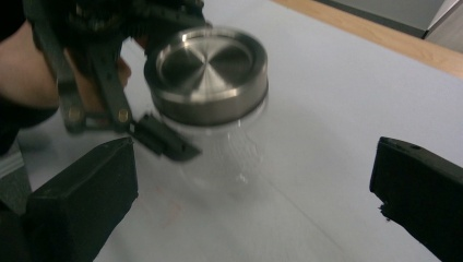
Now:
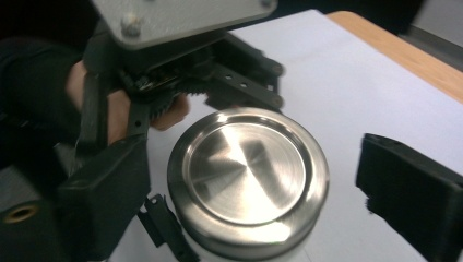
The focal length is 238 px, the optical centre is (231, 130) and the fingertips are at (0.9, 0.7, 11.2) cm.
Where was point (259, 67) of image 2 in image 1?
[184, 3]
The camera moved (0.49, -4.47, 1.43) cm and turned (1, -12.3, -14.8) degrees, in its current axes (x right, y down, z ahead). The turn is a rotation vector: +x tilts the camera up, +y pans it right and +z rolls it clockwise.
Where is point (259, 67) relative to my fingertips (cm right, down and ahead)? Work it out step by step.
Same point in image 1: (184, 3)
Lens distortion: small
Corrected for the turn = (184, 3) rotated by (-1, 12.3, 14.8) degrees = (268, 8)
Shift in y = 8 - 67 = -59 px
Pixels from centre = 8 - 130 = -122 px
Depth = (focal length × move down - pixels from centre × move ahead) / shift = (238 × (-4.47) - (-122) × 1.43) / (-59) = (-1063.86 - (-174.46)) / (-59) = -889.4 / (-59) = 15.1 cm
Right of the camera = (x - centre x) × depth / focal length = (259 - 231) × 15.1 / 238 = 1.8 cm
Down from the camera = (y - centre y) × depth / focal length = (67 - 130) × 15.1 / 238 = -4.0 cm
From the fingertips = (right, down, depth) - fingertips = (1.8, -4.0, 15.1) - (0.9, 0.7, 11.2) = (0.9, -4.7, 3.9) cm
Is that point where the fingertips would close? no
